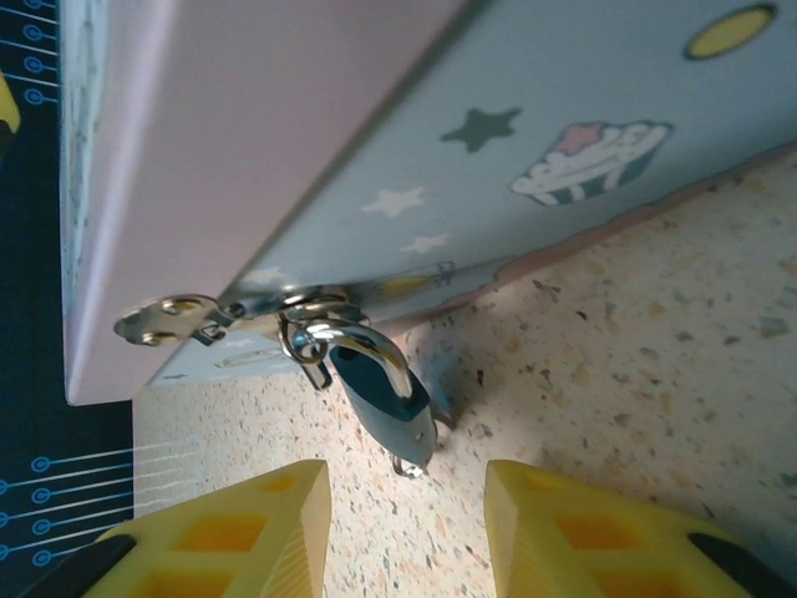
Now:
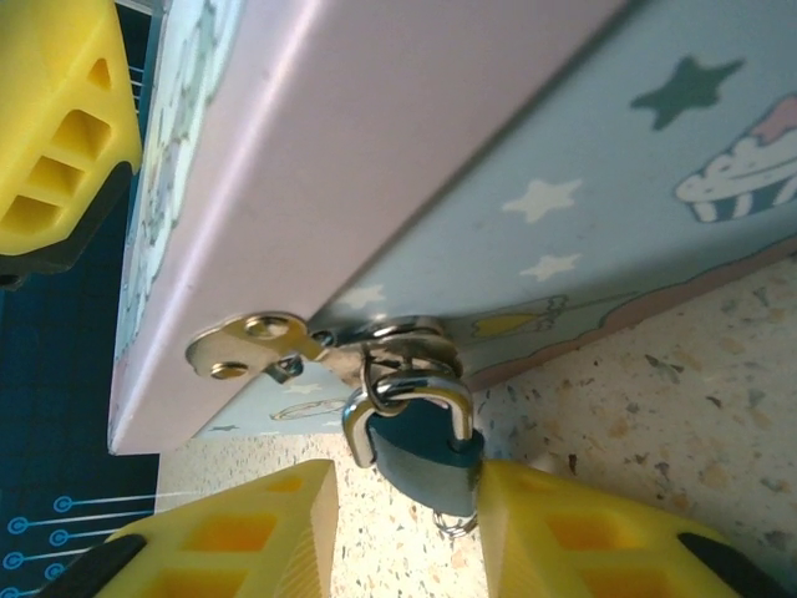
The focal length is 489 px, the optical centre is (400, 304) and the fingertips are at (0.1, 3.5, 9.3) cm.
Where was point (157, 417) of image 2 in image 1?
[105, 375]
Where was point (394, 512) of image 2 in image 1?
[343, 436]
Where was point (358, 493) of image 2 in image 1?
[312, 424]
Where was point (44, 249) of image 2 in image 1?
out of view
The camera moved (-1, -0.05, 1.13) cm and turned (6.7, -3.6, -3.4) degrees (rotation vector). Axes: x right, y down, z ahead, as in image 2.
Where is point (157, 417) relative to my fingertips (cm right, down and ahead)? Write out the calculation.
Match in image 1: (105, 375)
Lens distortion: too large to triangulate
Depth ≈ 9.4 cm
Right of the camera = (x - centre x) * depth / focal length = (157 - 400) * 9.4 / 489 = -4.7 cm
Down from the camera = (y - centre y) * depth / focal length = (417 - 304) * 9.4 / 489 = 2.2 cm
From the fingertips = (right, down, depth) - fingertips = (-4.7, 2.2, 9.4) - (0.1, 3.5, 9.3) = (-4.8, -1.3, 0.1) cm
Between the fingers? maybe
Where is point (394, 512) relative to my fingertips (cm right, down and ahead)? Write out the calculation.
Match in image 1: (343, 436)
Lens distortion: small
Without the rotation = (343, 436) rotated by (-6.7, 3.6, 3.4) degrees = (363, 496)
Disparity in x = 363 - 394 = -31 px
Pixels from centre = 363 - 400 = -37 px
Depth = (focal length * move right - pixels from centre * move ahead) / disparity = (489 * (-1) - (-37) * 1.13) / (-31) = (-489 - (-41.81)) / (-31) = -447.19 / (-31) = 14.4 cm
Right of the camera = (x - centre x) * depth / focal length = (394 - 400) * 14.4 / 489 = -0.2 cm
Down from the camera = (y - centre y) * depth / focal length = (512 - 304) * 14.4 / 489 = 6.1 cm
From the fingertips = (right, down, depth) - fingertips = (-0.2, 6.1, 14.4) - (0.1, 3.5, 9.3) = (-0.3, 2.6, 5.1) cm
Between the fingers? no
